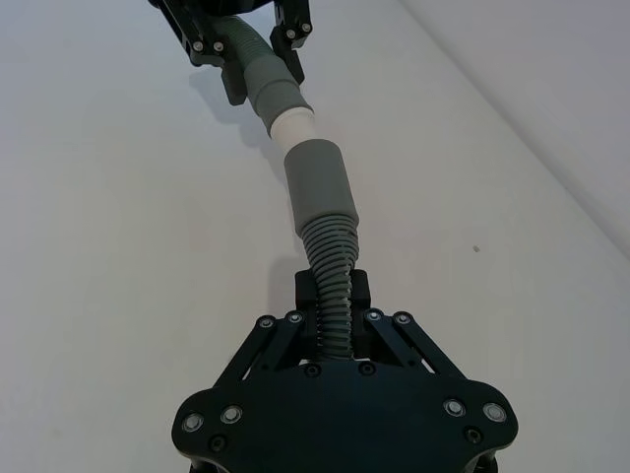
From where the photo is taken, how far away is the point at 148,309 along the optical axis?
0.736 ft

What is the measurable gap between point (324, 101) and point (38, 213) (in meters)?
0.25

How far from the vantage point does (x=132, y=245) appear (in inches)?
9.59

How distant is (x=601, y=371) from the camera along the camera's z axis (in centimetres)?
26.2

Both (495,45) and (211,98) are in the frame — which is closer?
(211,98)

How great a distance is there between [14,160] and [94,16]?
0.598 feet

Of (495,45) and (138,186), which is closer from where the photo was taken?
(138,186)

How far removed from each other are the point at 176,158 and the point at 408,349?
0.23m

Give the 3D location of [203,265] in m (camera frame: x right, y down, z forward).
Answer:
(-0.073, 0.019, 0.248)

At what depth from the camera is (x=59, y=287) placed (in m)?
0.22

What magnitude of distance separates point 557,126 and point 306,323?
387 millimetres

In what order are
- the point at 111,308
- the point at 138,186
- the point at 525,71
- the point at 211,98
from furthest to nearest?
the point at 525,71
the point at 211,98
the point at 138,186
the point at 111,308

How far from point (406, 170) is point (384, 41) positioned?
0.21 metres

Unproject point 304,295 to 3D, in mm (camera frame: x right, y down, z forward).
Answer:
(-5, 24, 160)

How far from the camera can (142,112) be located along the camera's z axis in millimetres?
308

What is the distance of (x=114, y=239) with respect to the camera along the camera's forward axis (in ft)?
0.80

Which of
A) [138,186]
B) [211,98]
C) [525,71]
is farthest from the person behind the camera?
[525,71]

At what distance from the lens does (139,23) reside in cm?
36.7

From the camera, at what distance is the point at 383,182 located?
318mm

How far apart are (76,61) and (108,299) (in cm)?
22.6

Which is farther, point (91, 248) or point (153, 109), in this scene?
point (153, 109)

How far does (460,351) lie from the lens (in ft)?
0.82

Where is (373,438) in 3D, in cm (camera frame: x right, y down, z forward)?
(1.4, 5.0, 9.5)
